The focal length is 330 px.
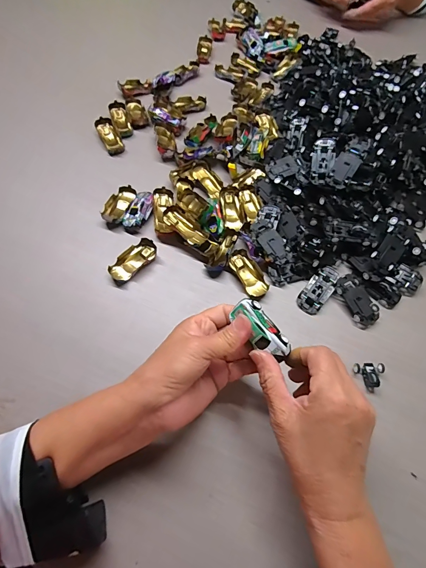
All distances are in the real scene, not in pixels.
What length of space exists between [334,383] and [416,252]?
0.852 ft

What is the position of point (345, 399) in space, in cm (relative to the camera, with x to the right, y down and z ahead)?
(9.8, 8.5, 23.3)

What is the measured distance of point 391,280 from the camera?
0.422 m

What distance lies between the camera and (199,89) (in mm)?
603

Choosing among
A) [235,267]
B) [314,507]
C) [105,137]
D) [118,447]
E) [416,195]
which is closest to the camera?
[314,507]

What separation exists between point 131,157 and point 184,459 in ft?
1.426

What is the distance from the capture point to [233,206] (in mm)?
460

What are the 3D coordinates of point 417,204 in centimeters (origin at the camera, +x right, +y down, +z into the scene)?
(29.8, -11.5, 46.8)

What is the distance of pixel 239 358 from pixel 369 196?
0.309 m

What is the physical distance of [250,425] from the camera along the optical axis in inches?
12.77

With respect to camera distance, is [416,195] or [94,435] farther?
[416,195]

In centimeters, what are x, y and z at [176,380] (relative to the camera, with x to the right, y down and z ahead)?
(-2.9, 7.7, 25.9)

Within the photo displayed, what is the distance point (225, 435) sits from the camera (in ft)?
1.050

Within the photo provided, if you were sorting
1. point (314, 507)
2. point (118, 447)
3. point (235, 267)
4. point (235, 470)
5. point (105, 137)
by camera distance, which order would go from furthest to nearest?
point (105, 137) → point (235, 267) → point (235, 470) → point (118, 447) → point (314, 507)

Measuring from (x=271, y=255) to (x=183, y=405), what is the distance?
0.216 meters

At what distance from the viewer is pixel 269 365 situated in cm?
27.2

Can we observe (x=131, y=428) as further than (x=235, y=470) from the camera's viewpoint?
No

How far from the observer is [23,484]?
0.238 meters

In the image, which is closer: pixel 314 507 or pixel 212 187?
pixel 314 507

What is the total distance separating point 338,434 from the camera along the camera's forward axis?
230 mm

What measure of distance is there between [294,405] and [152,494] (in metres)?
0.157

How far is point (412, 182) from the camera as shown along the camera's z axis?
46.9 cm

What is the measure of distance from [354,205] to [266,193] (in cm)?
12.0
